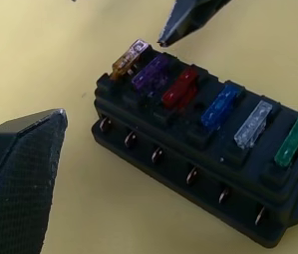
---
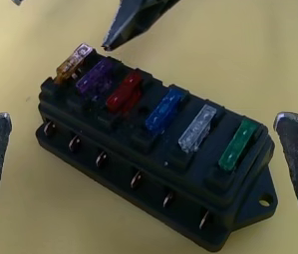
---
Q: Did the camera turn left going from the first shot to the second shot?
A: No
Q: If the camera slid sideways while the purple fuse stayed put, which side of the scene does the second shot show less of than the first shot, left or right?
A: Left
